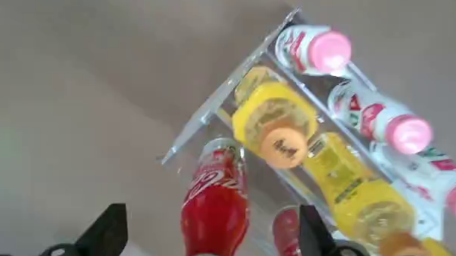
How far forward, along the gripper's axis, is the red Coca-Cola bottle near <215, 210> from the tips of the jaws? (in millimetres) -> about 10 mm
